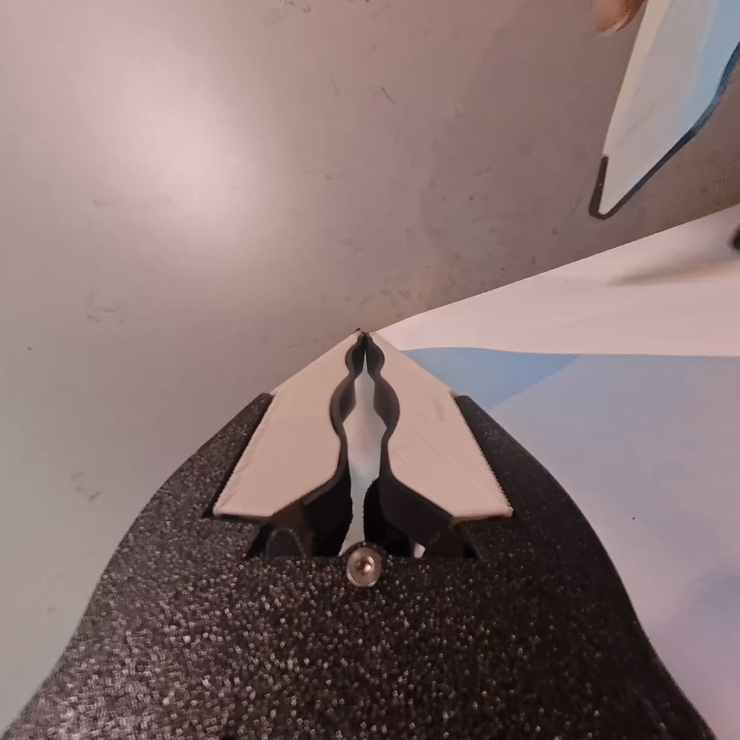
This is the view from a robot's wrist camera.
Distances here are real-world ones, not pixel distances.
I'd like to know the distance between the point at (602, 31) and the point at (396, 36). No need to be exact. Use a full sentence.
The straight-line distance between the point at (602, 31) and the point at (396, 36) is 4 inches.
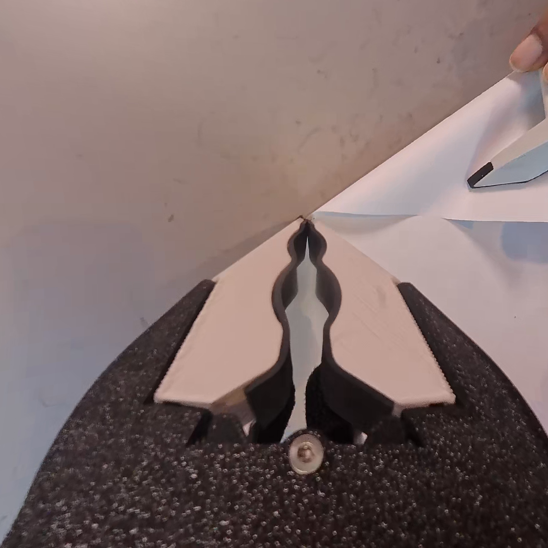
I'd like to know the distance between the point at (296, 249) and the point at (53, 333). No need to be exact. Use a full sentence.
The straight-line distance between the point at (296, 249) and the point at (53, 333) is 4 inches.
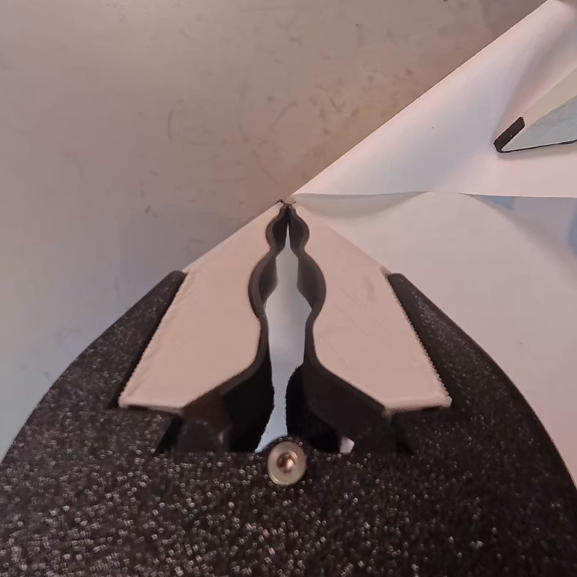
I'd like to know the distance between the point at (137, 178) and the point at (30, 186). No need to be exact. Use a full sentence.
The straight-line distance between the point at (137, 178) and the point at (30, 186) is 2 inches.
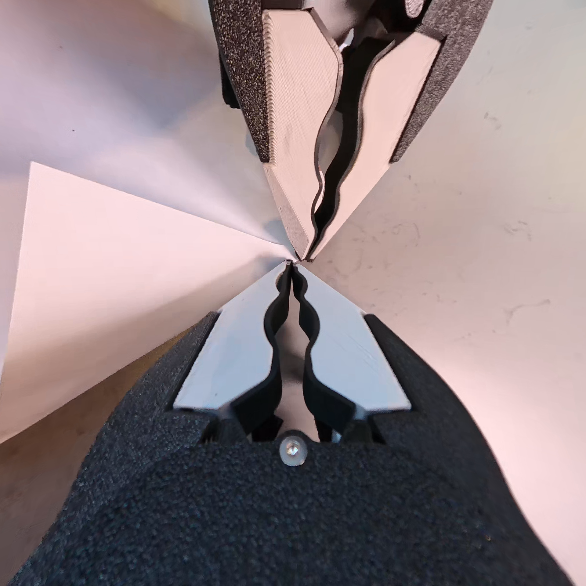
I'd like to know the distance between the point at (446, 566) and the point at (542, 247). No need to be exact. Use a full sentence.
The straight-line distance between the point at (446, 566) and the point at (542, 247) is 9 inches.
